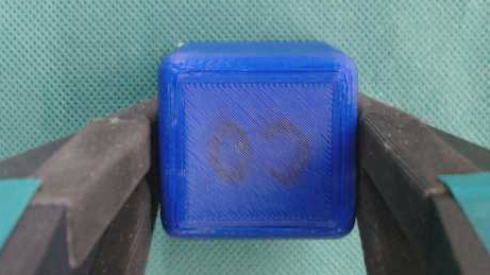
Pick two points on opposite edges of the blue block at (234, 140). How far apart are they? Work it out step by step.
Real size ~ 3.9 cm
Opposite edges: (158, 140), (356, 140)
Size in pixels = 356 - 158 = 198 px
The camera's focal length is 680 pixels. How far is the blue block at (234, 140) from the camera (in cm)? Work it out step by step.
Distance = focal length * real size / size in pixels = 680 * 3.9 / 198 = 13.4 cm
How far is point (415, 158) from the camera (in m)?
0.12
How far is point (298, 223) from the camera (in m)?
0.14
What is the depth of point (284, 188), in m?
0.14
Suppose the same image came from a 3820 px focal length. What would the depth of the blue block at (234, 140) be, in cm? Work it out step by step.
Distance = focal length * real size / size in pixels = 3820 * 3.9 / 198 = 75.2 cm
